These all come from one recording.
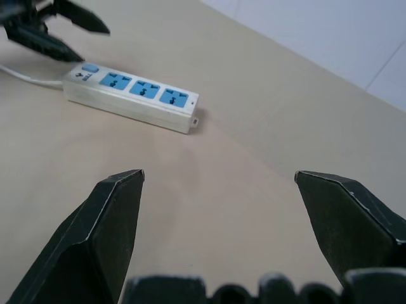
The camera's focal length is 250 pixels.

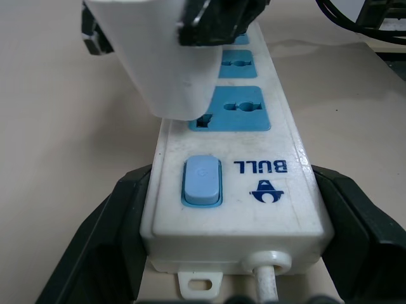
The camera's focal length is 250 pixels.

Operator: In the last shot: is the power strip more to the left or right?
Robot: right
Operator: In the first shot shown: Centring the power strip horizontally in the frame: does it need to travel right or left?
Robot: right
